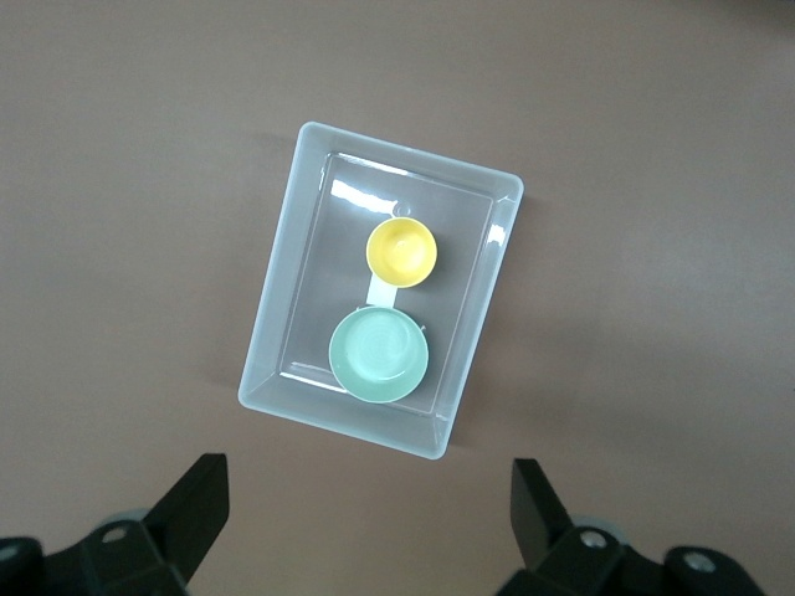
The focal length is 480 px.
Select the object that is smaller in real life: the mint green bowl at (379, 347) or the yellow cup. the yellow cup
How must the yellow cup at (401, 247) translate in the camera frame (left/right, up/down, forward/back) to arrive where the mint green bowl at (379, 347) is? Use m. 0.029 metres left, 0.123 metres down, 0.057 metres forward
